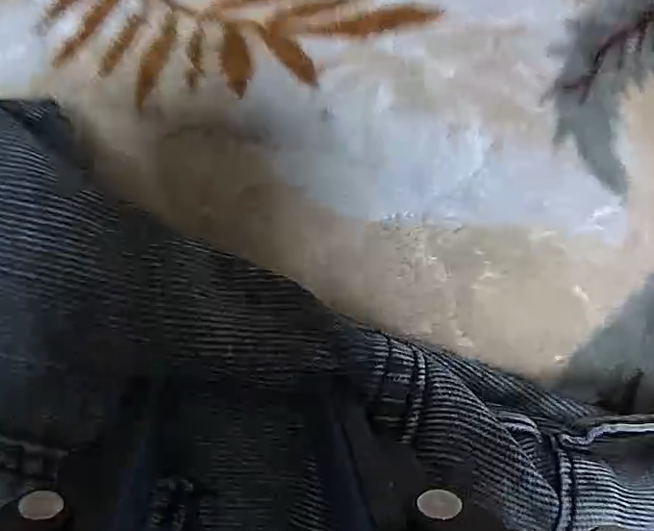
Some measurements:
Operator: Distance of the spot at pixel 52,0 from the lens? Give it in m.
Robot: 0.186
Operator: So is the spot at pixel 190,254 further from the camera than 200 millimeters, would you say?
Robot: No
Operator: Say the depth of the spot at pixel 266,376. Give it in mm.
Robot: 120
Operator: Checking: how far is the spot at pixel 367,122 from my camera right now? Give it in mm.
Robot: 172
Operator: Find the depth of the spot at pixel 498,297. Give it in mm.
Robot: 158
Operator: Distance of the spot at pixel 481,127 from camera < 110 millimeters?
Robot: No
